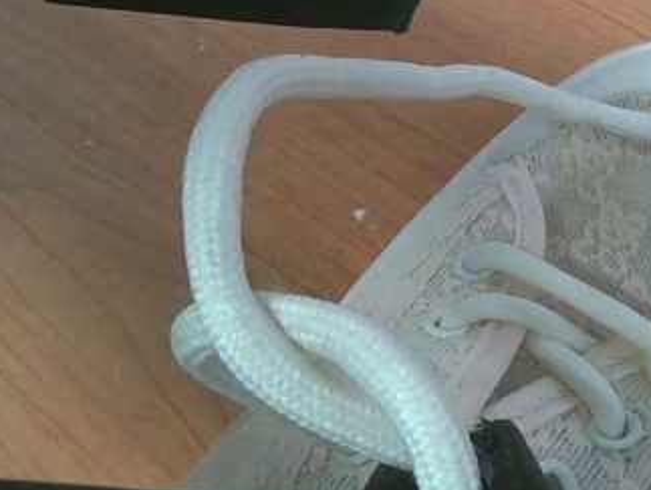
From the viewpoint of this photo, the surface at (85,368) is 21.8 cm away.
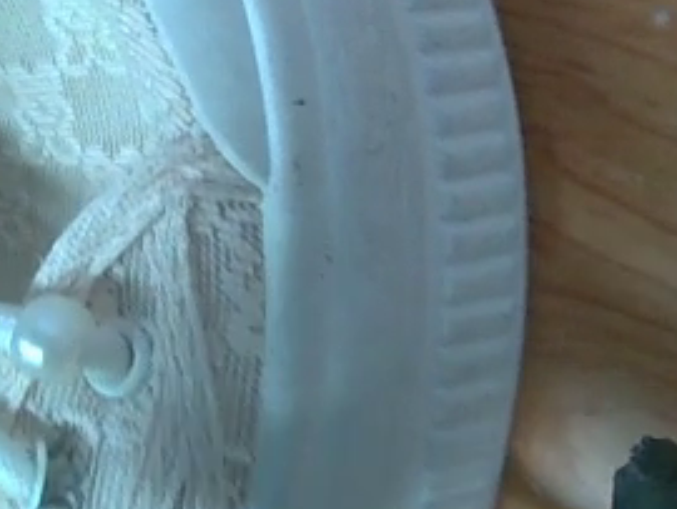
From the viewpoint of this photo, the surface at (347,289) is 10.5 cm away.
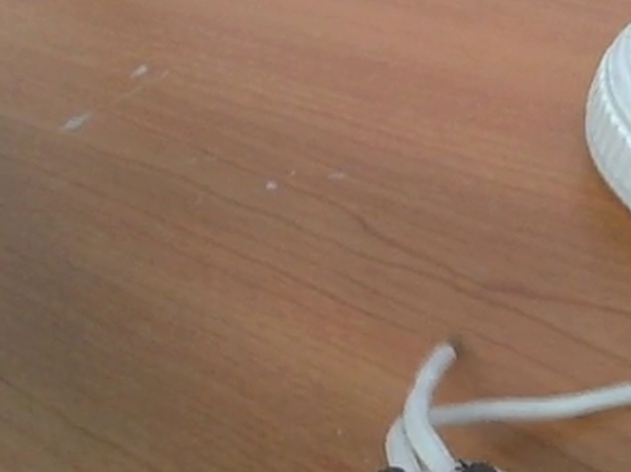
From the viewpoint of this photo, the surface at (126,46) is 37.6 cm away.
